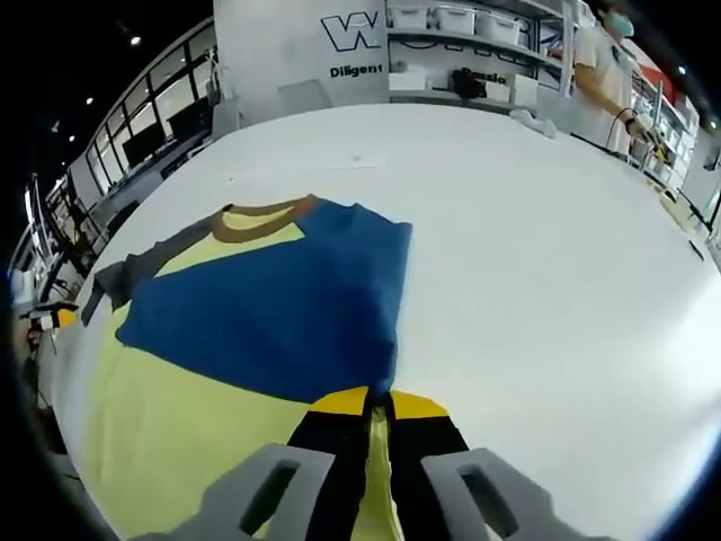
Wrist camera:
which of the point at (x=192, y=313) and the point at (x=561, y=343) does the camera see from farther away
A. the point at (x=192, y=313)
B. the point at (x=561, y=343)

A

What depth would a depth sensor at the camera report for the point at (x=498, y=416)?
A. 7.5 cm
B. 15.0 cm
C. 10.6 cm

C

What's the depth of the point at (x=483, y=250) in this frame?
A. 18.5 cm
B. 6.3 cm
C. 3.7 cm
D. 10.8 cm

A

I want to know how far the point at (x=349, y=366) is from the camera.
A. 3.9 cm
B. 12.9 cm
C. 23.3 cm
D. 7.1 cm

B

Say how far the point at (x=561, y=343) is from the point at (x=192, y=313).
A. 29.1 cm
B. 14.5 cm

A

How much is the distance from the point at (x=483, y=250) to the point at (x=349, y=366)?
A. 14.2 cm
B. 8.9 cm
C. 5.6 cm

A

